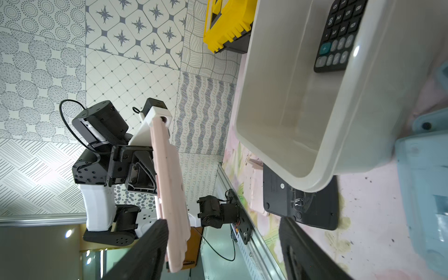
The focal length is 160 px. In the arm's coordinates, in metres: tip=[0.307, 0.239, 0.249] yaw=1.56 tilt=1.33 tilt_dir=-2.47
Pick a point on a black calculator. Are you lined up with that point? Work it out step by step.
Black calculator: at (343, 23)
Where the gripper would land if it went straight down: (421, 219)
Offset right in the picture ≈ 0.015 m, ignoring height (the point only appears left of the landing spot because of the viewpoint)
Offset up in the picture ≈ 0.266 m
Picture right, in the arm's axes = (cos(yaw), sin(yaw)) = (cos(1.56), sin(1.56)) = (0.011, 1.000)
Picture up, in the arm's axes = (-sin(yaw), cos(yaw)) = (-1.000, 0.011)
Move = offset right · picture right + offset up · picture up = 0.015 · (0.011, 1.000) + 0.266 · (-1.000, 0.011) = (-0.266, 0.018) m
Goal = tip + move = (0.307, 0.239) + (-0.266, 0.018) = (0.041, 0.257) m
Length of the move = √((-0.266)² + 0.018²) = 0.267 m
Lined up (within 0.02 m)? 0.267 ≥ 0.02, so no
